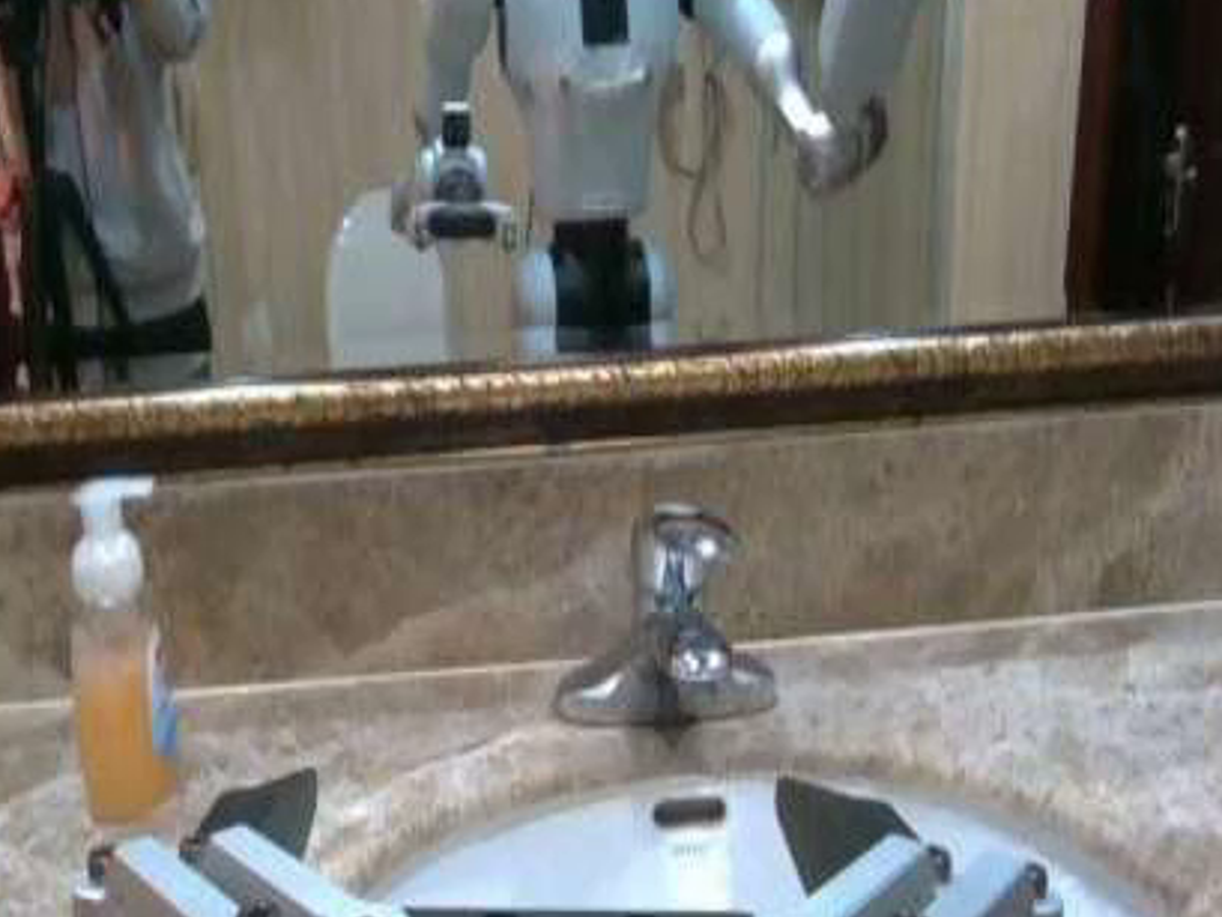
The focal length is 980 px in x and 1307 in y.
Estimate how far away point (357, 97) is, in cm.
209.5
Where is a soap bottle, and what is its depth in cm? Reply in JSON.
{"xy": [123, 700], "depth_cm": 50.0}
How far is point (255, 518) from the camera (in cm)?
55.4
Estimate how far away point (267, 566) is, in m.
0.56
